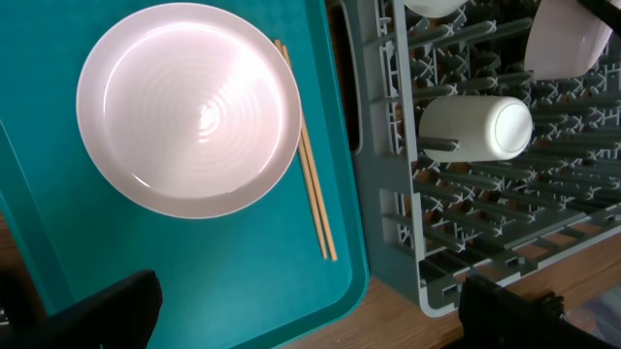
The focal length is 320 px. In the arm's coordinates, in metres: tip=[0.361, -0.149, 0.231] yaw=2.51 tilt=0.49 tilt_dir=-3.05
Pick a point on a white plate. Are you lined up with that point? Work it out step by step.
White plate: at (188, 102)
Spot straight below the gripper: (223, 178)
Error right in the picture ~ -0.029 m
Error up in the picture ~ 0.072 m
Picture right, in the arm's axes = (cos(yaw), sin(yaw)) = (cos(2.51), sin(2.51)) = (-0.807, 0.590)
Picture up, in the arm's axes = (-sin(yaw), cos(yaw)) = (-0.590, -0.807)
Move = error right * picture right + error up * picture up = -0.029 * (-0.807, 0.590) + 0.072 * (-0.590, -0.807) = (-0.019, -0.075) m
Target = tip + move = (0.361, -0.149) + (-0.019, -0.075) = (0.342, -0.224) m
Distance to move = sqrt((-0.019)**2 + (-0.075)**2) = 0.077 m
Lined up (within 0.02 m)? 0.077 >= 0.02, so no
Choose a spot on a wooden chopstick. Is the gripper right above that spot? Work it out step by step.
Wooden chopstick: at (309, 168)
Spot straight below the gripper: (223, 178)
Error right in the picture ~ 0.090 m
Error up in the picture ~ 0.008 m
Picture right, in the arm's axes = (cos(yaw), sin(yaw)) = (cos(2.51), sin(2.51)) = (-0.807, 0.590)
Picture up, in the arm's axes = (-sin(yaw), cos(yaw)) = (-0.590, -0.807)
Move = error right * picture right + error up * picture up = 0.090 * (-0.807, 0.590) + 0.008 * (-0.590, -0.807) = (-0.077, 0.047) m
Target = tip + move = (0.361, -0.149) + (-0.077, 0.047) = (0.284, -0.102) m
Distance to move = sqrt((-0.077)**2 + 0.047**2) = 0.090 m
Lined up (within 0.02 m)? 0.090 >= 0.02, so no
